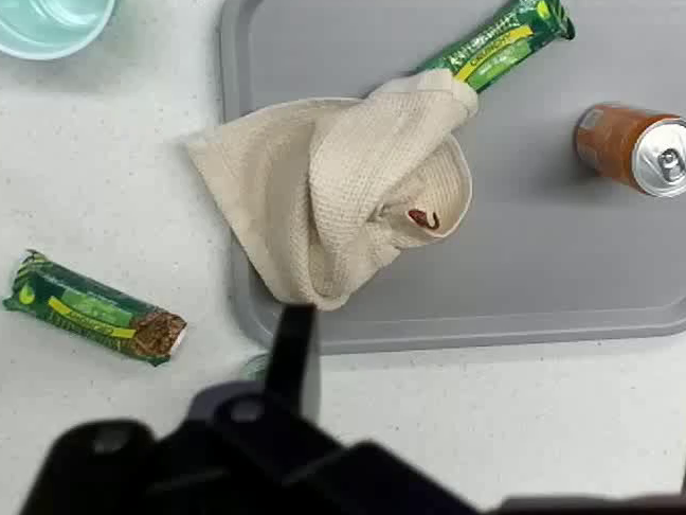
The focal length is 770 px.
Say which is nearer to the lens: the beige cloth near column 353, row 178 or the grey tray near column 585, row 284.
the beige cloth
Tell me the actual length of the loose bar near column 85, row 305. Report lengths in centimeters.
13.0 cm
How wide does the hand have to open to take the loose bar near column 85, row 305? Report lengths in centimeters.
4.2 cm
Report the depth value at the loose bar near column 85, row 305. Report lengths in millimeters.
582 mm
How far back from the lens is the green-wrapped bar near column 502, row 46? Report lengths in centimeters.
56.8 cm
